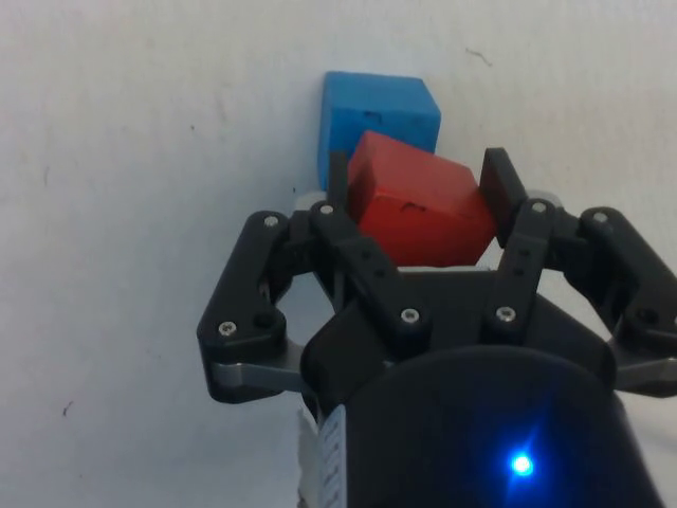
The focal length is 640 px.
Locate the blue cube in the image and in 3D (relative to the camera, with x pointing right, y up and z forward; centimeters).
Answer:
(377, 112), at (1.6, 6.6, 27.8)

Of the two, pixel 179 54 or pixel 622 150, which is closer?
pixel 179 54

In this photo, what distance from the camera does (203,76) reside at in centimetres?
31.5

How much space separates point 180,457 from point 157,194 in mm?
213

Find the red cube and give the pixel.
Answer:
[422, 200]

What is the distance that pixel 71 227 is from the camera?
35.5 cm

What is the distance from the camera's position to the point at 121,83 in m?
0.313

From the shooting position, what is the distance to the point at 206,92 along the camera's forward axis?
0.319 metres

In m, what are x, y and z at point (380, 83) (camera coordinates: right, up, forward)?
(0.019, 0.087, 0.309)

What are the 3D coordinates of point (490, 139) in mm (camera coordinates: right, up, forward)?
(80, 67, 344)

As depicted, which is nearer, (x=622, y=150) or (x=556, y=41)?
(x=556, y=41)

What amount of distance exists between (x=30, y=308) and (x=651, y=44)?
14.52 inches

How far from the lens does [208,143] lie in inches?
13.13

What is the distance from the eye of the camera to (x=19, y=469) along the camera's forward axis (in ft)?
1.514

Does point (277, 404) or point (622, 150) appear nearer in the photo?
point (622, 150)

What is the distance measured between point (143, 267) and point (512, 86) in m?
0.226

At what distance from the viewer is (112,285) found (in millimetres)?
378

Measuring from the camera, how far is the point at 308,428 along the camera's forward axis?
452 mm

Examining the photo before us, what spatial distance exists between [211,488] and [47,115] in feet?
0.977
